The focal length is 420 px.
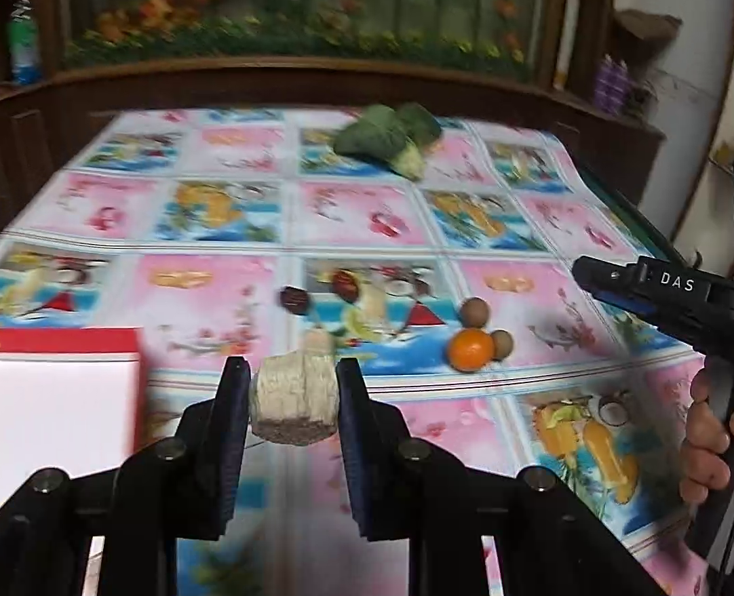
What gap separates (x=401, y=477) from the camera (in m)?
0.080

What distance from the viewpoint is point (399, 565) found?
0.598 ft

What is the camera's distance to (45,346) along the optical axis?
20.7cm

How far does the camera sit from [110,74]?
3.273 feet

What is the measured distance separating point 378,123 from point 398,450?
1.612ft

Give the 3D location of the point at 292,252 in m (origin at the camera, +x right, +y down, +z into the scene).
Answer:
(-0.065, -0.040, 0.364)

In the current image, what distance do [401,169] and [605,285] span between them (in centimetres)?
32.7

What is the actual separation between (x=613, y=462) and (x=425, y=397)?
0.492 feet

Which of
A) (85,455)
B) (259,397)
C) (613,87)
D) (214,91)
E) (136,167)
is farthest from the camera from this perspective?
(613,87)

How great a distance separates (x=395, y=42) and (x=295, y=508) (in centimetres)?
140.9

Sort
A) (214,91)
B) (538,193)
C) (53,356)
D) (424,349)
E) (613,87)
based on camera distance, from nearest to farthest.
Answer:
(53,356) → (424,349) → (538,193) → (214,91) → (613,87)

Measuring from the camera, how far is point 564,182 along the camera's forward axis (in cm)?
59.7

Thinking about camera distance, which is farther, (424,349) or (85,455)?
(424,349)

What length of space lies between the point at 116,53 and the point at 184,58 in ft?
0.826

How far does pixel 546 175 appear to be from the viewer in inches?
23.67

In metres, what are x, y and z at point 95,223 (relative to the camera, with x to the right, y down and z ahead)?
(-0.271, -0.072, 0.353)

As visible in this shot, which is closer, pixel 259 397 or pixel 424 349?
pixel 259 397

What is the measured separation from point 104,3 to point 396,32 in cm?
100.5

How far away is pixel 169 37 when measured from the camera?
104.0cm

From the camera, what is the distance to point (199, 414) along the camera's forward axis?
0.288ft

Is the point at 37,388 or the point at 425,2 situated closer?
the point at 37,388

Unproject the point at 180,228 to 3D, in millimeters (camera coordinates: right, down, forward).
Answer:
(-178, -66, 371)

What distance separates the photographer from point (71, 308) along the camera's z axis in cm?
26.9
